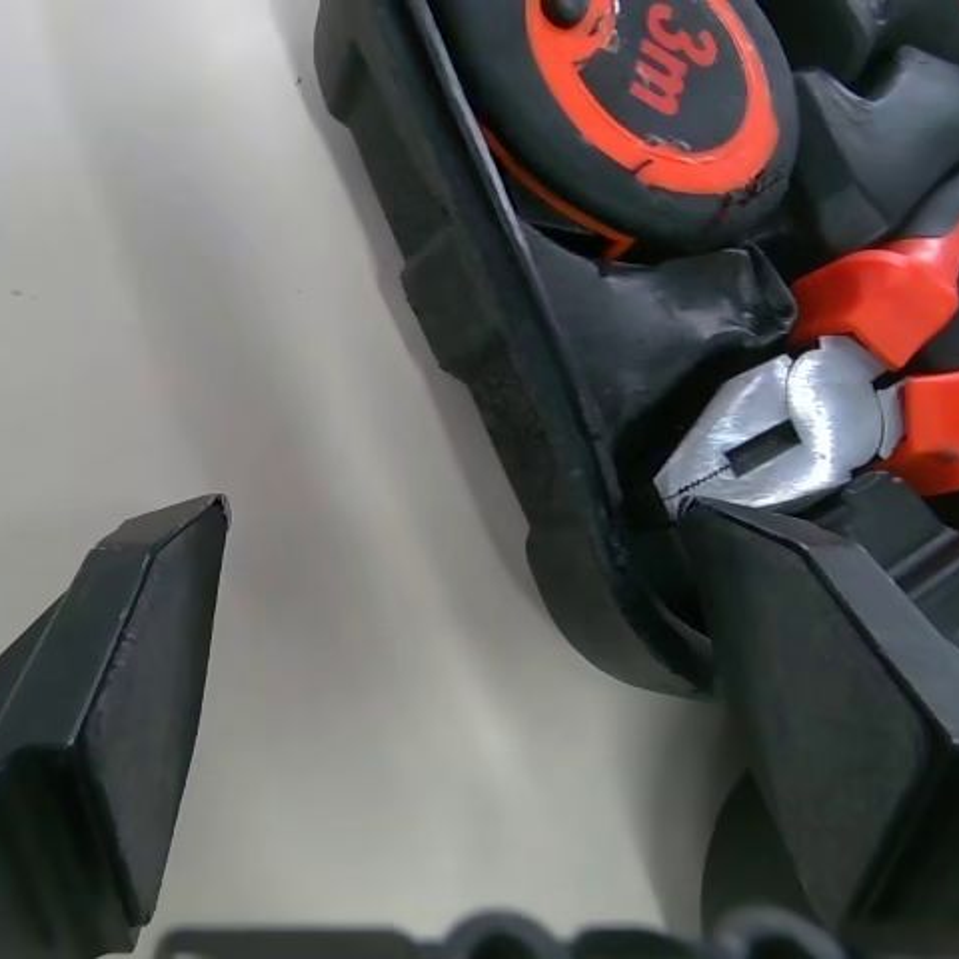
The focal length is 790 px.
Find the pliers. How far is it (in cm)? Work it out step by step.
Position in the image: (808, 418)
Opposite edges: (813, 273), (956, 488)
Apparent span = sqrt((956 - 813)**2 + (488 - 273)**2) = 258 px
Real span ~ 4.0 cm
Distance = focal length * real span / apparent span = 790 * 4.0 / 258 = 12.2 cm
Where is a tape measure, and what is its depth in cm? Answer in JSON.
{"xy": [644, 114], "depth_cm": 11.1}
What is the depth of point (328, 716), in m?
0.106
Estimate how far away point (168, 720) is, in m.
0.077
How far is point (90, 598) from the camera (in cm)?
7.2
